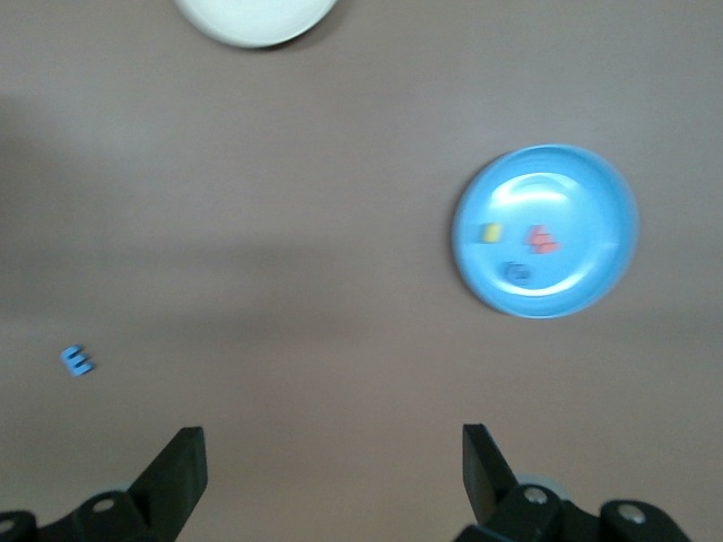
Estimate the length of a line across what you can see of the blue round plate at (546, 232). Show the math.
True size ~ 19.7 cm
Opposite edges: (545, 146), (545, 317)
Apparent size = 317 - 146 = 171 px
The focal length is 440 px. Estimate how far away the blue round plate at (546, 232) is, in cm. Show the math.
Depth = focal length * true size / apparent size = 440 * 19.7 / 171 = 50.7 cm
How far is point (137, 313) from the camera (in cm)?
55.4
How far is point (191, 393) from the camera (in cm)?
57.0
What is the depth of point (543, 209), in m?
0.51
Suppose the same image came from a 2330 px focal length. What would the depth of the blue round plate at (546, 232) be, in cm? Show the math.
Depth = focal length * true size / apparent size = 2330 * 19.7 / 171 = 268.4 cm
